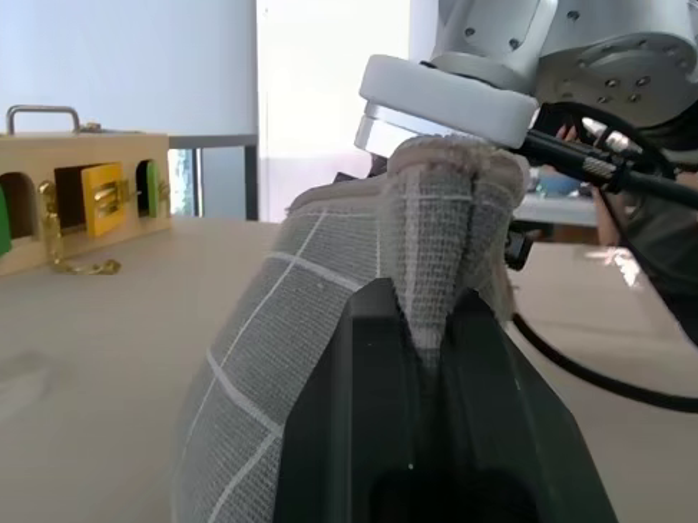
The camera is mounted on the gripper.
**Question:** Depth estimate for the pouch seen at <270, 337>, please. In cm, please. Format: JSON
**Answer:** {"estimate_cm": 12.4}

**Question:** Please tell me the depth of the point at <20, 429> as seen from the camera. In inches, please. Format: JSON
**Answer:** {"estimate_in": 10.7}

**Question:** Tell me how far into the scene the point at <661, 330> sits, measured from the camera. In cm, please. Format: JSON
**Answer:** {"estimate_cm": 41.8}

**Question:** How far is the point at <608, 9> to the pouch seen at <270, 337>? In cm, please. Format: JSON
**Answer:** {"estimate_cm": 20.4}

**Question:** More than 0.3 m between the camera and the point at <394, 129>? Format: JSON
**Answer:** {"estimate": false}

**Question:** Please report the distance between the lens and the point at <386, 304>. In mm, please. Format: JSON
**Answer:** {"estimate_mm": 79}

